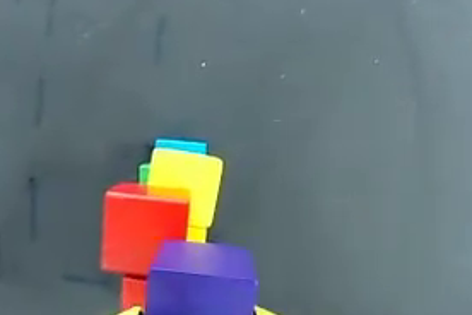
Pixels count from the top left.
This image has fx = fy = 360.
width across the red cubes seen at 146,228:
3.0 cm
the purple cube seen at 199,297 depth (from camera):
9.6 cm
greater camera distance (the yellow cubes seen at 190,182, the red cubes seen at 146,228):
the yellow cubes
